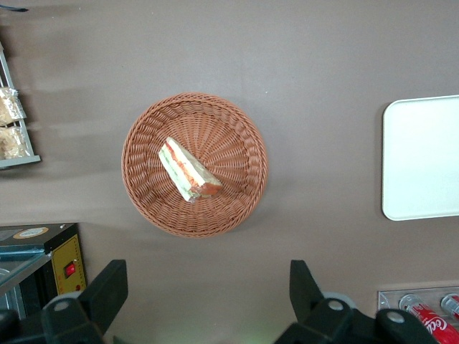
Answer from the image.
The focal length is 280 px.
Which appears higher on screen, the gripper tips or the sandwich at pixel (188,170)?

the sandwich at pixel (188,170)

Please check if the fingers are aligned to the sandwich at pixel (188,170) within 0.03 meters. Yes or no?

no

